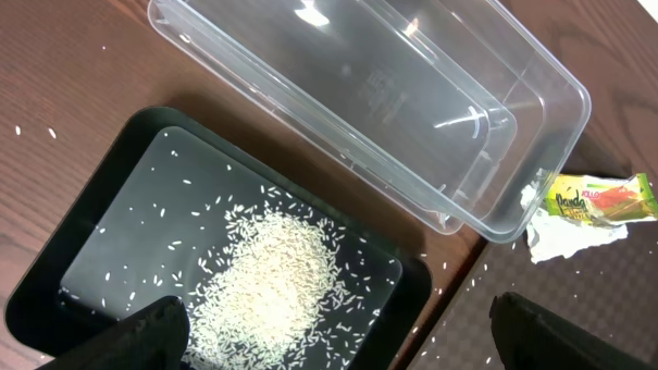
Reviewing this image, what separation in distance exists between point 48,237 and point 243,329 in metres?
0.165

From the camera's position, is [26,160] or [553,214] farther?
[553,214]

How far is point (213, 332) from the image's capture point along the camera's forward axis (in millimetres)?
295

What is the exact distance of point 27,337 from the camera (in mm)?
234

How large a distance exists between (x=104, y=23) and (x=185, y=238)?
176 millimetres

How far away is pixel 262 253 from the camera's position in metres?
0.301

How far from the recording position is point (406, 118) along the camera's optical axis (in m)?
0.326

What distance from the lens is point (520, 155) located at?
29.5 centimetres

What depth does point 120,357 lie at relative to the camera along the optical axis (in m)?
0.072

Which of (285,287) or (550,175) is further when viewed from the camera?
(285,287)

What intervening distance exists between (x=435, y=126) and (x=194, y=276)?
251mm

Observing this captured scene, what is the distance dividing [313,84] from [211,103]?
0.087 meters

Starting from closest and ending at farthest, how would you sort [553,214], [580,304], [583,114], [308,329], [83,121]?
[583,114] → [83,121] → [308,329] → [553,214] → [580,304]

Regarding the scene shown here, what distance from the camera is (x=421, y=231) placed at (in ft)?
1.104

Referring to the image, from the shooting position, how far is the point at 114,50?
273 mm

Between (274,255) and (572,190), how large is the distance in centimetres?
30.2

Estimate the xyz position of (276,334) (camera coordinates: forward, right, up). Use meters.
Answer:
(0.307, -0.045, -0.131)

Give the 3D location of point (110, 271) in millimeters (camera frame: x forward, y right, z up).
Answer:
(276, -170, -67)

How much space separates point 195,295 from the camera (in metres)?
0.291

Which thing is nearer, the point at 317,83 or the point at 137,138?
the point at 137,138

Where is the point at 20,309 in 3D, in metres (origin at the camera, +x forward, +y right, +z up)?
(0.240, -0.209, -0.084)

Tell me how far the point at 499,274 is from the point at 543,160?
144 millimetres

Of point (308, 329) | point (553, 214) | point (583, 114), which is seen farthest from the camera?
point (553, 214)
